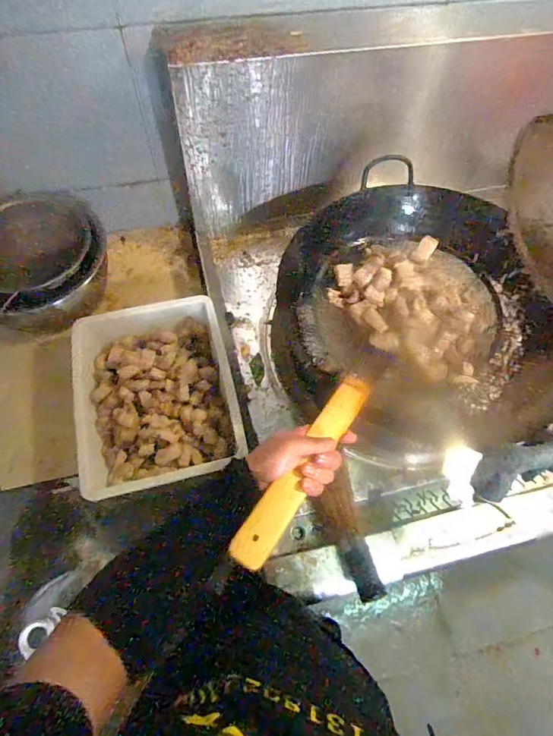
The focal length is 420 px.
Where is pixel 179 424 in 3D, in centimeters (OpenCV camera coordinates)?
(-18.3, 10.7, 79.7)

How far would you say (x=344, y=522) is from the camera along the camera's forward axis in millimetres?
708

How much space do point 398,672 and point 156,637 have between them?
3.976ft

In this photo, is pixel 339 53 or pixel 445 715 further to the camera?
pixel 445 715

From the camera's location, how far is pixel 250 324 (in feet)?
3.093

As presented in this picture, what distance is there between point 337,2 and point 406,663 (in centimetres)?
178.4

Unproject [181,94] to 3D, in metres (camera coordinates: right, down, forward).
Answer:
(-0.157, -0.451, 0.697)

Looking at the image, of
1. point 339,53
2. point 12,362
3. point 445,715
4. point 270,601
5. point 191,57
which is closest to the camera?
point 270,601

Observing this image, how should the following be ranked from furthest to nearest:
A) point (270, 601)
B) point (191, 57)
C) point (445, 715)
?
point (445, 715) > point (191, 57) > point (270, 601)

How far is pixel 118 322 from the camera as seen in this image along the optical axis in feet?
2.828

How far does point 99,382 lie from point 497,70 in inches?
46.86

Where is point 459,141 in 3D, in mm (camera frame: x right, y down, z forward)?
(495, -614, 1145)

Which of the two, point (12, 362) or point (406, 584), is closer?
point (12, 362)

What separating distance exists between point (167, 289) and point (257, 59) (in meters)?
0.510

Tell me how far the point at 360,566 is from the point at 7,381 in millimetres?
743

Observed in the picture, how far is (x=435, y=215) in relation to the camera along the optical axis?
843 millimetres

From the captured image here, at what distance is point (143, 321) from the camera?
2.899 feet

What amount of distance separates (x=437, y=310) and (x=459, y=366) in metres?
0.092

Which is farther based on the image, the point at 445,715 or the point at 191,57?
the point at 445,715

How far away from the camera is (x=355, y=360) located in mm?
745

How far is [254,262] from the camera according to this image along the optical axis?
3.330 feet

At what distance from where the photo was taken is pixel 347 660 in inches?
20.59

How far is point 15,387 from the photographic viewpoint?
853 mm
